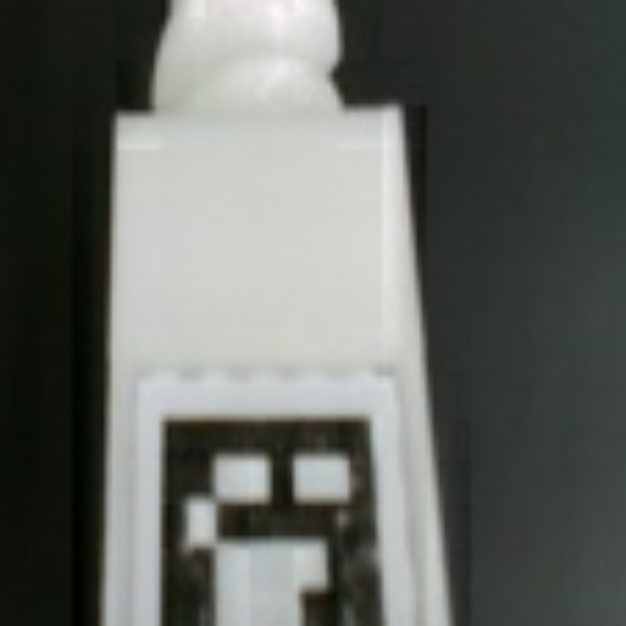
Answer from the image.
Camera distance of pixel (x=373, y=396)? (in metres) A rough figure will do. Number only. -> 0.08
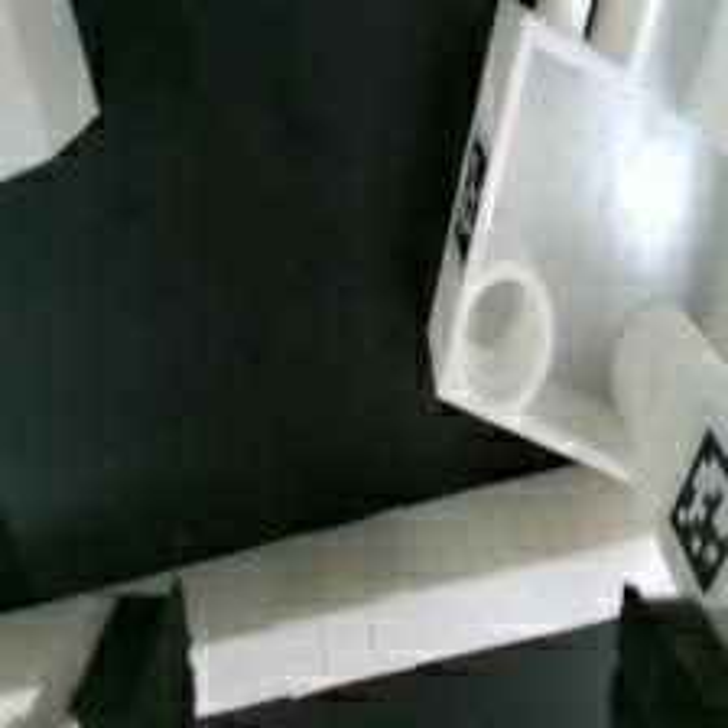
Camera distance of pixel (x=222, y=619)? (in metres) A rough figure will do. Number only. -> 0.21
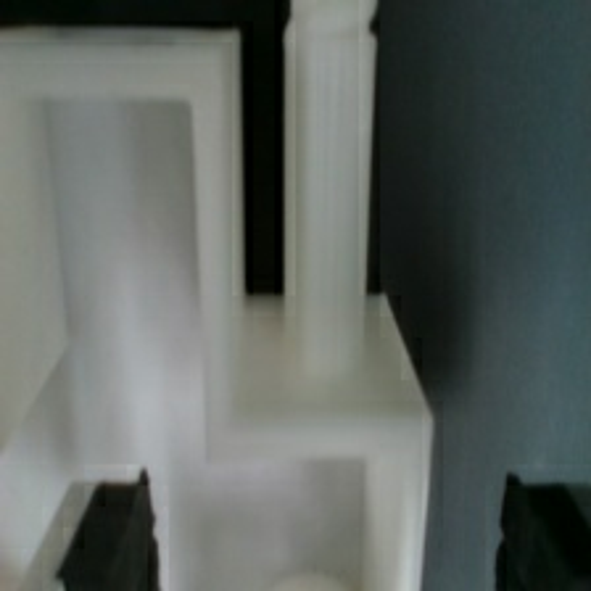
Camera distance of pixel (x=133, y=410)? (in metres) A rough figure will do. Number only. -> 0.09
